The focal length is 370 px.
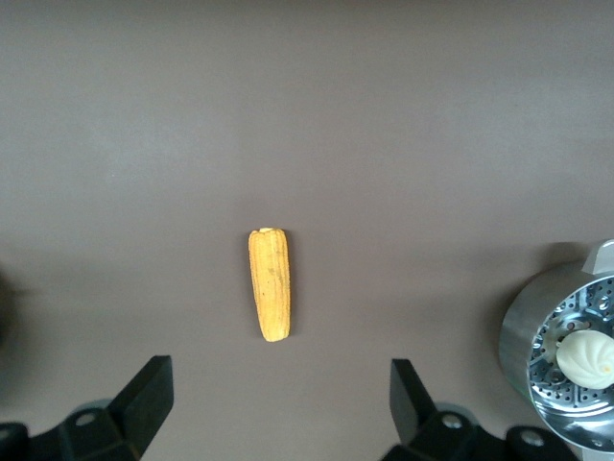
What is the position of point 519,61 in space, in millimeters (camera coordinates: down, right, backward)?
(-224, 276, -484)

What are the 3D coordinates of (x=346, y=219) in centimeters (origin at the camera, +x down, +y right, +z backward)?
(-1.7, 5.2, -51.7)

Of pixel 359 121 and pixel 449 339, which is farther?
pixel 449 339

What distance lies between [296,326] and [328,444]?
7.67 inches

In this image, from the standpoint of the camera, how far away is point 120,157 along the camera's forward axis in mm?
511

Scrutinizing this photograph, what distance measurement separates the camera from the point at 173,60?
19.37 inches

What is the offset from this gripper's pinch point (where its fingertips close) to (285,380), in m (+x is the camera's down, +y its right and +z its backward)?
(0.161, -0.025, -0.387)

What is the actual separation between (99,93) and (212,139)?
6.52 inches

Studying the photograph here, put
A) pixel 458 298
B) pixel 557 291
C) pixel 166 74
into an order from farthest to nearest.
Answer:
1. pixel 458 298
2. pixel 166 74
3. pixel 557 291

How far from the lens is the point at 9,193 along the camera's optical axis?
1.709ft

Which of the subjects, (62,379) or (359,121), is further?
(62,379)

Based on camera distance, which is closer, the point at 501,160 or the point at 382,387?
the point at 501,160

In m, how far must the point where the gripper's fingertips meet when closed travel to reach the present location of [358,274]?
0.372

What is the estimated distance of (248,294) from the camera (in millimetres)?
534

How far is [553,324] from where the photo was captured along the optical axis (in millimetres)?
526

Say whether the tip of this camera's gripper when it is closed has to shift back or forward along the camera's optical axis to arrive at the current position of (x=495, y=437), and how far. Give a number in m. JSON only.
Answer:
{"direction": "back", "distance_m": 0.058}

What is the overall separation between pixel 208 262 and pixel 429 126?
1.174ft

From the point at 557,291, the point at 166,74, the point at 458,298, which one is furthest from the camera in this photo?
the point at 458,298

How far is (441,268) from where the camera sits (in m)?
0.523

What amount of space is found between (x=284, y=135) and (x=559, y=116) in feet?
1.213

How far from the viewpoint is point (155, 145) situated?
0.508 metres

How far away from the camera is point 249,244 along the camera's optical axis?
493 millimetres

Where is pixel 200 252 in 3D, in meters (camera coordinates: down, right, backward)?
(0.028, -0.155, -0.527)

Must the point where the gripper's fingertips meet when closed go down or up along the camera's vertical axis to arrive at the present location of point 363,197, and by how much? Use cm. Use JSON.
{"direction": "up", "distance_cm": 10.7}

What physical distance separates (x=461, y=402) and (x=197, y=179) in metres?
0.506

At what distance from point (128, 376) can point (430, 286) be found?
467mm

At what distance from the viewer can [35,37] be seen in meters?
0.492
